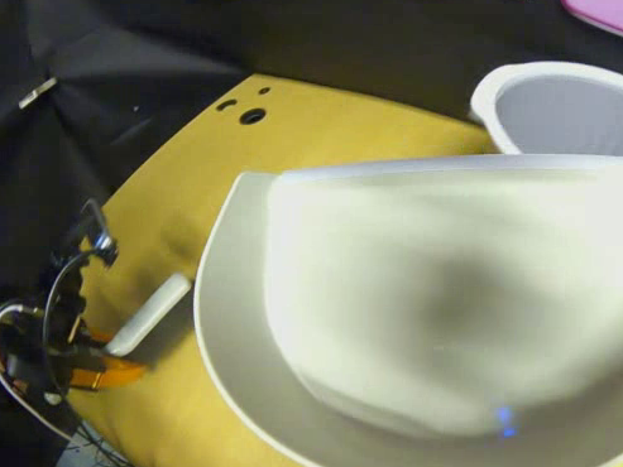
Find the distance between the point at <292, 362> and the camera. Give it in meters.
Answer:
approx. 0.163 meters
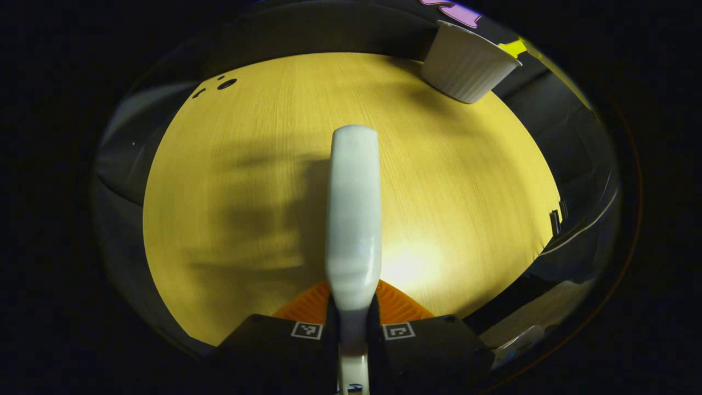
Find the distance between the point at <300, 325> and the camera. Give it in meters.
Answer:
approx. 0.066 meters
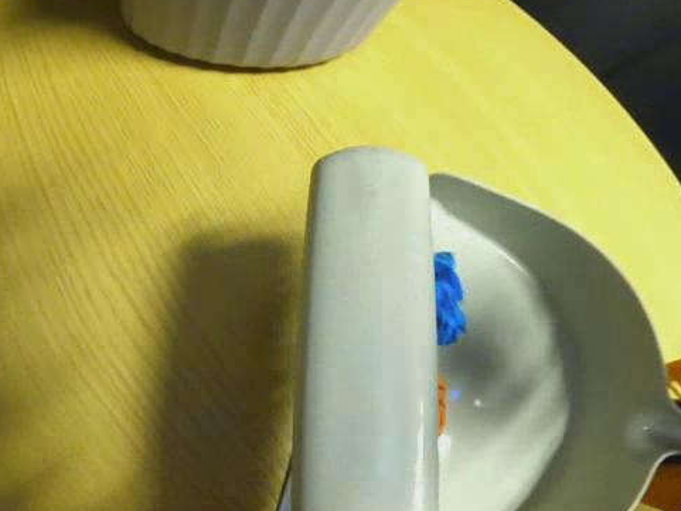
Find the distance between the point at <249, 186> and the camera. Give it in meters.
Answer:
approx. 0.237 meters
